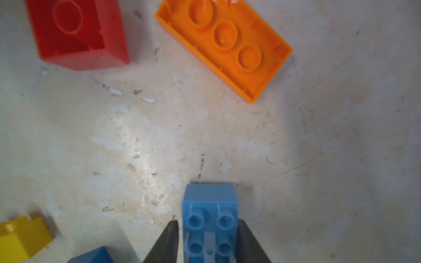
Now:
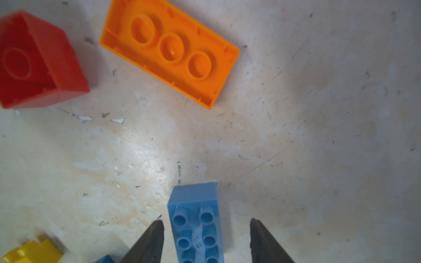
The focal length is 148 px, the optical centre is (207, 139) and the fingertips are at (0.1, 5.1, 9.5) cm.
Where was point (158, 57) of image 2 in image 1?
[209, 41]
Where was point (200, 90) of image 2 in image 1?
[244, 83]
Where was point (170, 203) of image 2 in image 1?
[186, 200]
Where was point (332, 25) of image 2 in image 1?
[377, 46]
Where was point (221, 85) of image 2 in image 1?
[267, 80]
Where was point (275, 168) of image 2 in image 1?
[300, 178]
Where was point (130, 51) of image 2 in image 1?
[181, 30]
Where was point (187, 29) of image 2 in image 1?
[242, 20]
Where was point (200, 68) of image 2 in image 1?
[247, 61]
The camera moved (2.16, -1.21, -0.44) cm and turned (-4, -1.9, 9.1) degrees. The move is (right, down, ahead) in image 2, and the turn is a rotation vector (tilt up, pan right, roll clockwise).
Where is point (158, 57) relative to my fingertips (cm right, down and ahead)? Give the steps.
In image 1: (209, 41)
Lens distortion: small
With the camera's turn undone = (209, 41) rotated by (4, 1.9, -9.1) degrees = (197, 26)
Disparity in x = 197 - 158 = 39 px
Pixels from centre = 197 - 207 = -10 px
Depth = (focal length * move right - pixels from centre * move ahead) / disparity = (148 * 2.16 - (-10) * (-0.44)) / 39 = (319.68 - 4.4) / 39 = 315.28 / 39 = 8.1 cm
Right of the camera ~ -2.7 cm
Down from the camera ~ -4.2 cm
Offset = (right, down, depth) - fingertips = (-2.7, -4.2, 8.1) - (0.1, 5.1, 9.5) = (-2.8, -9.3, -1.4) cm
Between the fingers? no
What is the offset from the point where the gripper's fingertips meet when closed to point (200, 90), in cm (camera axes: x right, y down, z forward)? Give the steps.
In image 1: (244, 83)
Lens distortion: small
With the camera's turn undone = (244, 83) rotated by (4, 1.9, -9.1) degrees = (240, 65)
Disparity in x = 240 - 200 = 40 px
Pixels from centre = 240 - 207 = 33 px
Depth = (focal length * move right - pixels from centre * move ahead) / disparity = (148 * 2.16 - 33 * (-0.44)) / 40 = (319.68 - (-14.52)) / 40 = 334.2 / 40 = 8.4 cm
Right of the camera ~ -0.4 cm
Down from the camera ~ -2.5 cm
Offset = (right, down, depth) - fingertips = (-0.4, -2.5, 8.4) - (0.1, 5.1, 9.5) = (-0.5, -7.6, -1.1) cm
Between the fingers? no
